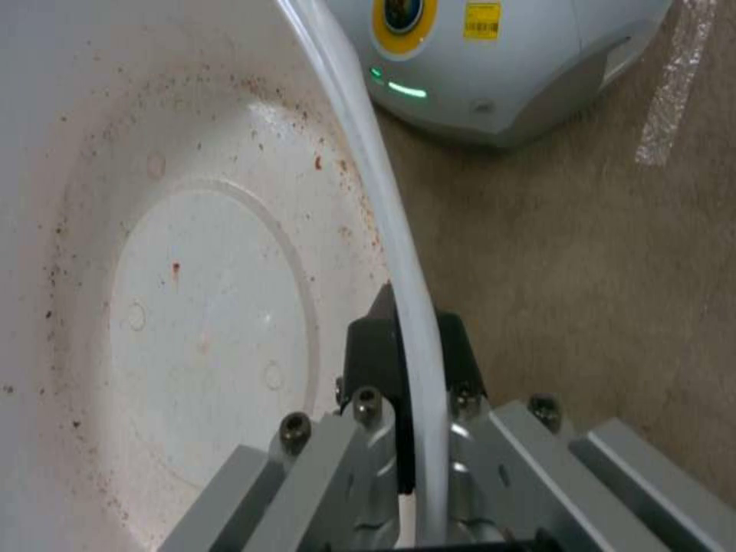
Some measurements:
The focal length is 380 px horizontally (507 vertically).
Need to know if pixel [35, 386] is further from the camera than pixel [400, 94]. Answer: no
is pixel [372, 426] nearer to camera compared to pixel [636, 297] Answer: yes
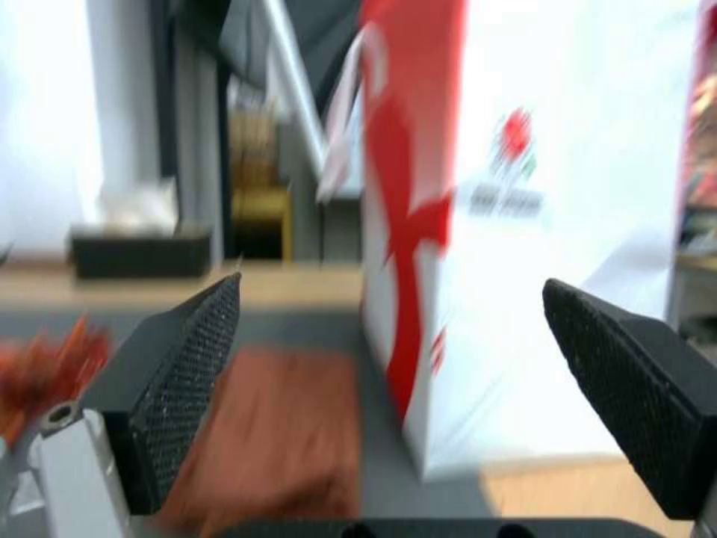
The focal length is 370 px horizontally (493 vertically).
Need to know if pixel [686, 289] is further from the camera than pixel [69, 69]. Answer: yes
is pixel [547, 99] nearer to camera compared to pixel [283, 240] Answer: yes
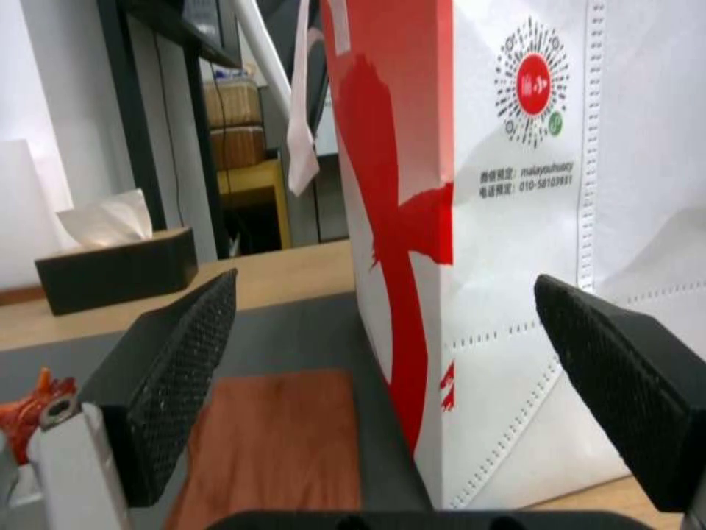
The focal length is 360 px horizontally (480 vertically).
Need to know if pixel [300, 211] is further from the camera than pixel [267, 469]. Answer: yes
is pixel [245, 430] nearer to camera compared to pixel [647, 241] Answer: no
